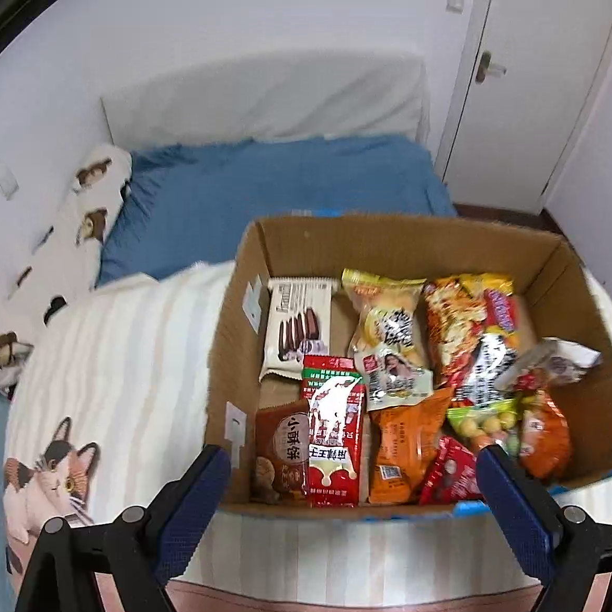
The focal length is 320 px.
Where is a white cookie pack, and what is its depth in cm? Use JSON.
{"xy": [300, 325], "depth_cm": 30.7}
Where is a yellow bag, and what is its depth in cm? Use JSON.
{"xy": [392, 319], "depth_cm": 30.0}
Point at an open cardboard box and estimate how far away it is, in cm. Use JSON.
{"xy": [402, 241], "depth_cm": 30.0}
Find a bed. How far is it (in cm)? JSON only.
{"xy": [88, 340], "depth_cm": 29.9}
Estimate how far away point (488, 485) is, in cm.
10.0
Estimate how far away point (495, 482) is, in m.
0.10
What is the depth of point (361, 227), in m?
0.29
